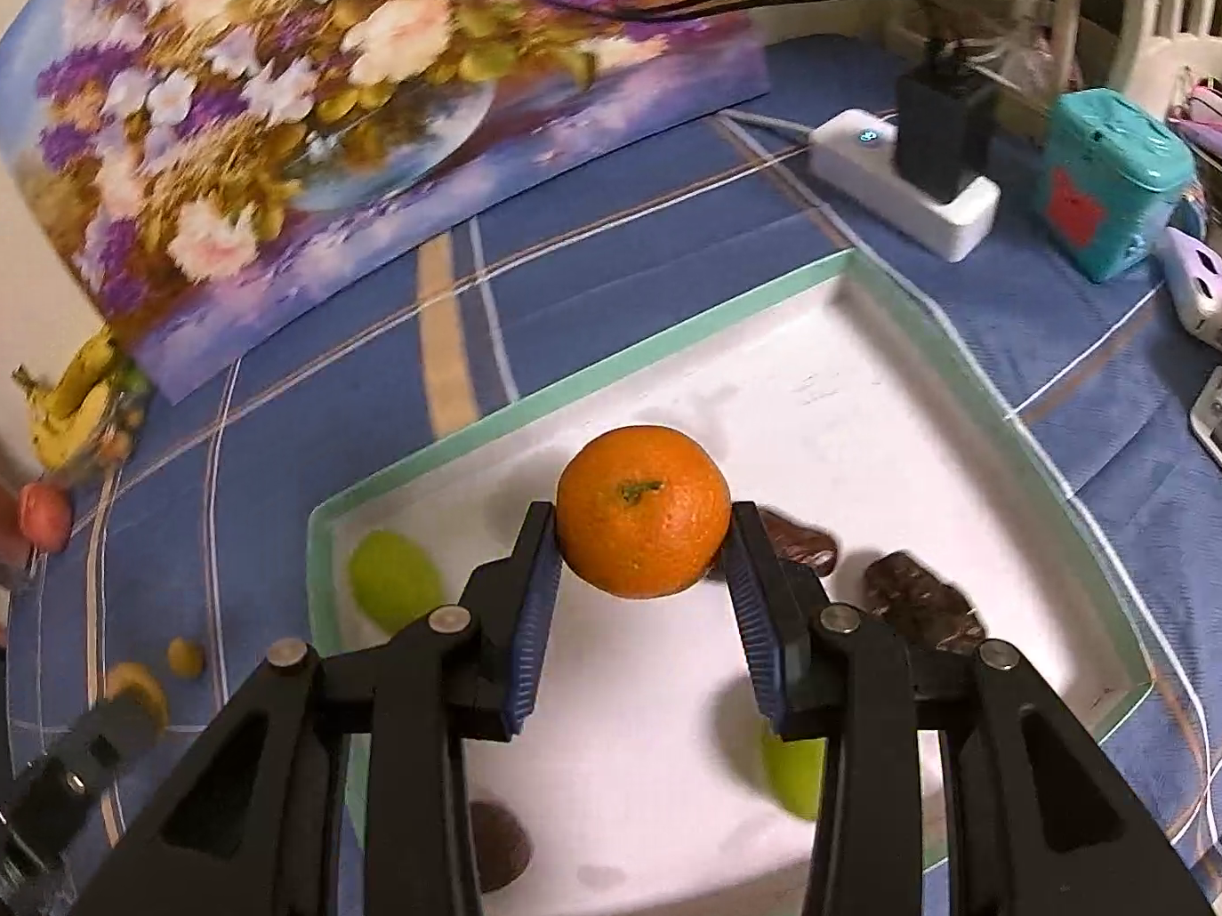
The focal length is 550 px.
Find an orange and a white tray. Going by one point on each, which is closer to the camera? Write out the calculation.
Orange: pixel (641, 498), depth ~ 10.5 cm
White tray: pixel (824, 389), depth ~ 23.0 cm
Comparison: 10.5 < 23.0
Closer: orange
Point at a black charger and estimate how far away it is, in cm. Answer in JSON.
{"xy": [943, 97], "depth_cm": 19.7}
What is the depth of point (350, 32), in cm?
26.6
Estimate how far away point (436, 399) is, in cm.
27.8
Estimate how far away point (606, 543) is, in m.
0.104
